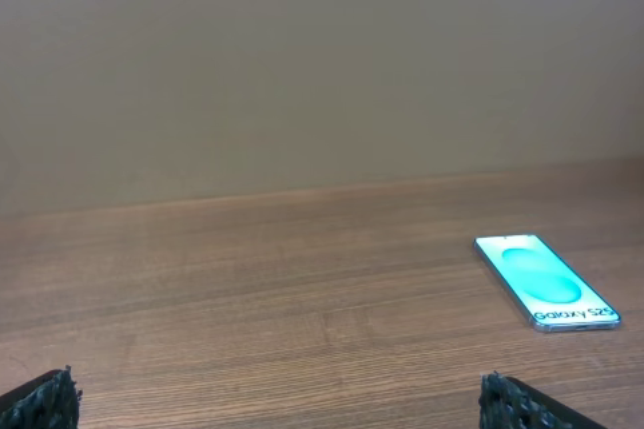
<question>In 3D, how far are the fingertips from the phone at [561, 305]? A rough figure will do.</question>
<answer>around 36cm</answer>
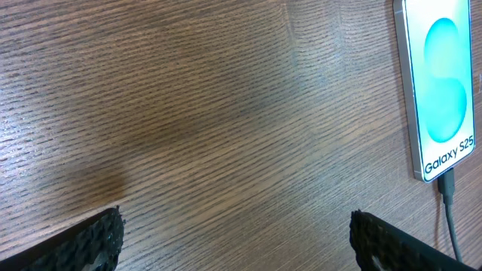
<question>In 3D, how far are the fingertips from the phone at [432, 21]? A rough figure will do.</question>
<answer>around 19cm</answer>
